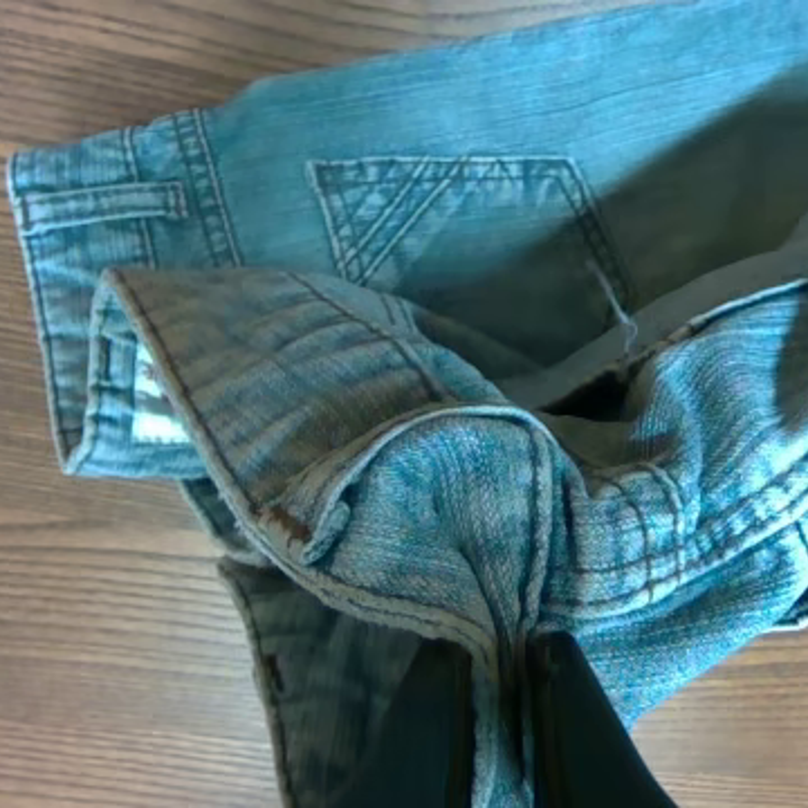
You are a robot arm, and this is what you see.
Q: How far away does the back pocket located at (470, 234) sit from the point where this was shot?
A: 29.2 cm
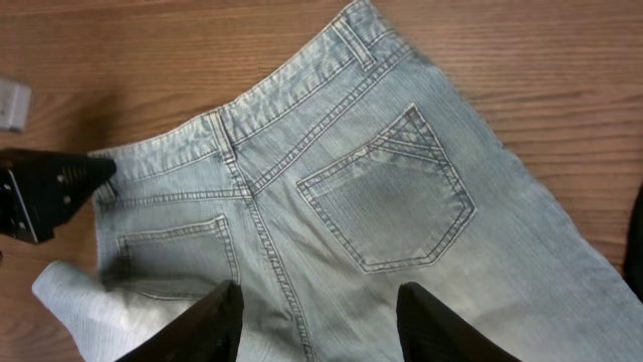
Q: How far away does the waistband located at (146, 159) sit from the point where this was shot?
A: 35.7 cm
